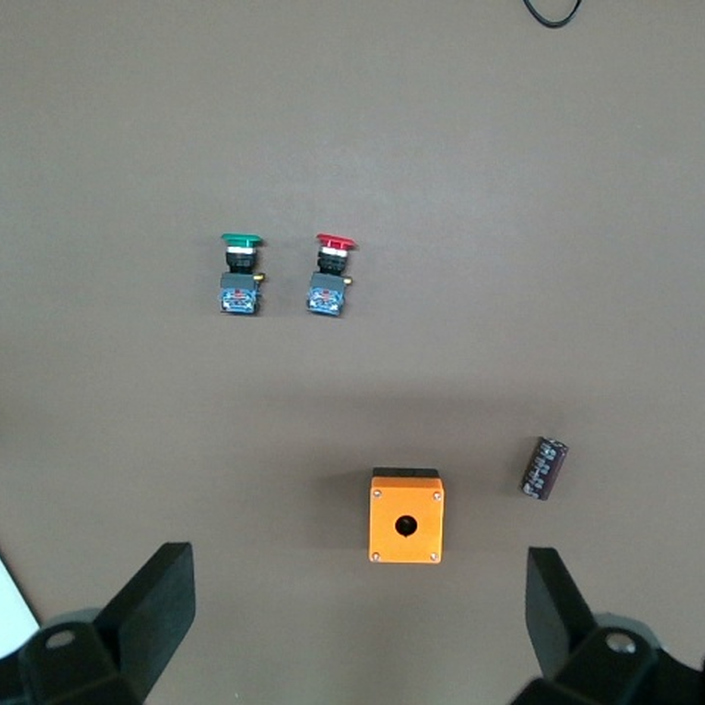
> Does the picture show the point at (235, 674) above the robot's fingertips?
no
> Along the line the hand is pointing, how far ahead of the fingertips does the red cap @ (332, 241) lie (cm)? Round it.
roughly 42 cm
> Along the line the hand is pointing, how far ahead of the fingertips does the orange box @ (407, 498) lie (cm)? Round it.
roughly 38 cm
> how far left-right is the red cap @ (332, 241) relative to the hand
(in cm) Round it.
left: 6 cm
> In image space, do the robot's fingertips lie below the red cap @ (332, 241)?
yes
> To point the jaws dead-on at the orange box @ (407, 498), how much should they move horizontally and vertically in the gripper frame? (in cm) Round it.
right: 2 cm; down: 13 cm
